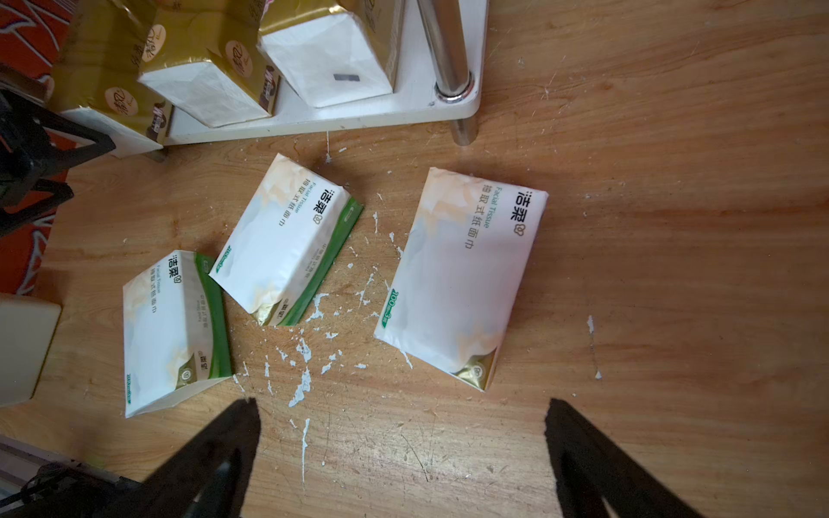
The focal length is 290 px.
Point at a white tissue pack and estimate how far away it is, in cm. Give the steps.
Position in the image: (450, 299)
Edges: (430, 364), (487, 180)
Size in the image = sqrt((487 - 430)^2 + (364 - 180)^2) = 193 px
Actual size: about 12.9 cm
Depth = focal length * actual size / size in the image = 290 * 12.9 / 193 = 19.4 cm
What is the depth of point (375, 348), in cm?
27.2
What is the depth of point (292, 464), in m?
0.273
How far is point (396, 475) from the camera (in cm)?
24.1
